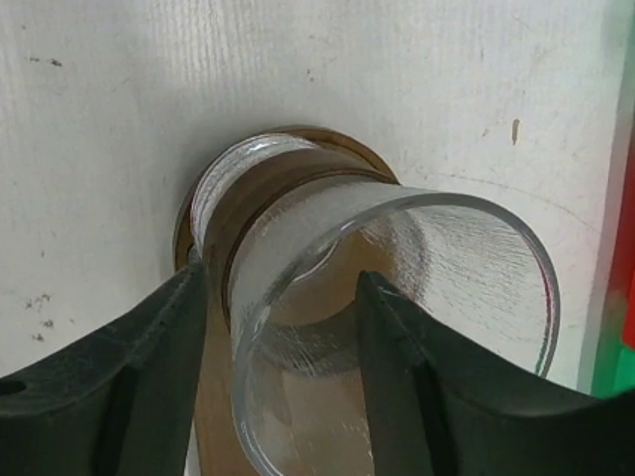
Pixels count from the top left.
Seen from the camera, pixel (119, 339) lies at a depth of 96 mm.
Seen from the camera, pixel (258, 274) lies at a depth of 132 mm.
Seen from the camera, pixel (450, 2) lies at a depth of 255 mm.
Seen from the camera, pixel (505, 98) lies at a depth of 281 mm.
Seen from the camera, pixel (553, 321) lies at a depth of 150 mm.
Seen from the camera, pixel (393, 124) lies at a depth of 266 mm.
